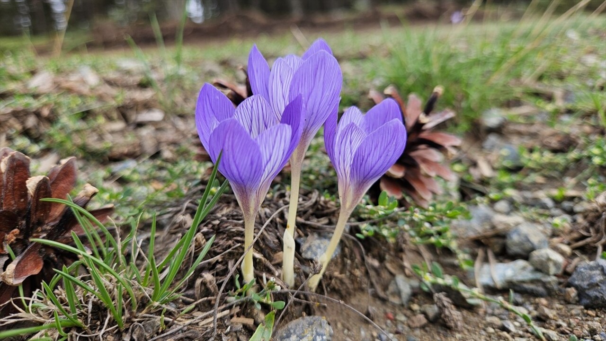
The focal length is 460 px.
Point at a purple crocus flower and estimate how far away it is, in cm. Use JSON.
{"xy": [315, 111], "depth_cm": 18.5}
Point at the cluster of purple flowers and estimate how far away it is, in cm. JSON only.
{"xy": [292, 135], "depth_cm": 17.1}
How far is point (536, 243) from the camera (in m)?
0.28
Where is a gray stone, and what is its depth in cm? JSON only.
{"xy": [516, 278], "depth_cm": 26.4}
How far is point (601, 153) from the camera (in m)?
0.34
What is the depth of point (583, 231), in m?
0.28
